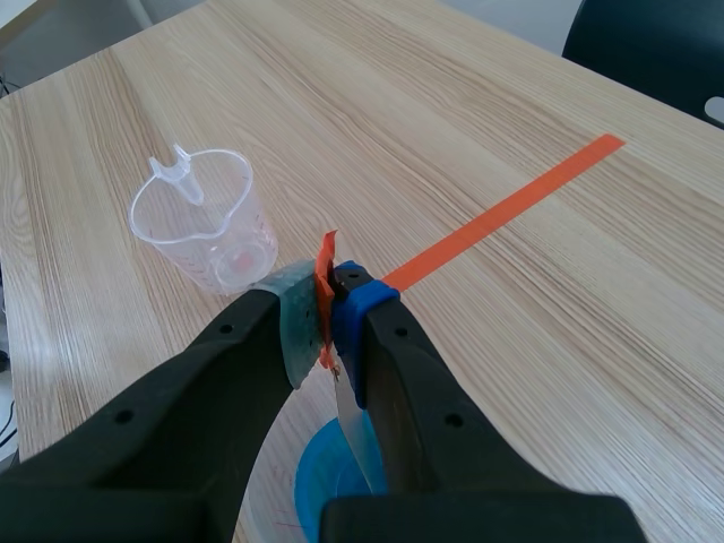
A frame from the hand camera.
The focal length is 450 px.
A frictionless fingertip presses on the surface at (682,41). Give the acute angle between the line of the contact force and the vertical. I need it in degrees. 65 deg
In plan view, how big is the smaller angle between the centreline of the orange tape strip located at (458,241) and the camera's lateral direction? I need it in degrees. 31 deg
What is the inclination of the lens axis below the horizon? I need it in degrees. 54 deg
